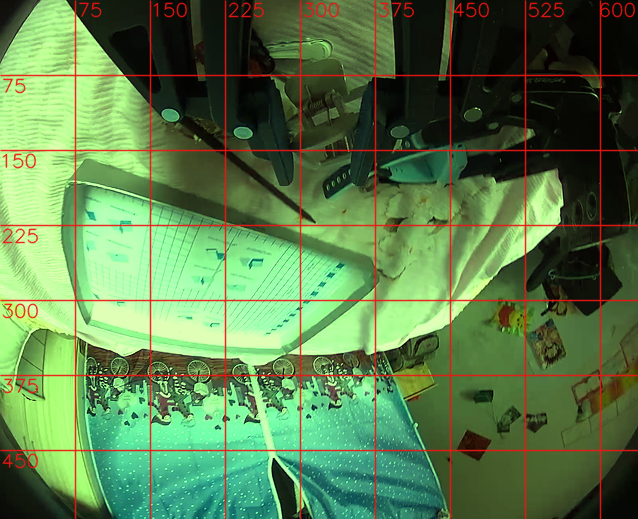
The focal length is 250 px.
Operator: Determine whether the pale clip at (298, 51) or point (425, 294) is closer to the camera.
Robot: the pale clip at (298, 51)
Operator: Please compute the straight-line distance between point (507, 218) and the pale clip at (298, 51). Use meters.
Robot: 0.344 m
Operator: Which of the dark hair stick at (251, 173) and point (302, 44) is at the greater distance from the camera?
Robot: the dark hair stick at (251, 173)
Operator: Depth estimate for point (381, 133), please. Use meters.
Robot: 0.078 m
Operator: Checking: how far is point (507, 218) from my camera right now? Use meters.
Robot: 0.285 m
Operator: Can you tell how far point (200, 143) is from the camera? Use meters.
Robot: 0.149 m
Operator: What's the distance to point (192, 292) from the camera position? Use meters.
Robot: 0.261 m
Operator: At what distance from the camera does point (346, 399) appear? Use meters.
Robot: 0.944 m
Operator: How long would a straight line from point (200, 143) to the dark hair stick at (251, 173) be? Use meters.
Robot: 0.047 m
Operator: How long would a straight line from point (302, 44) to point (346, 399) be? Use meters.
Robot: 1.186 m
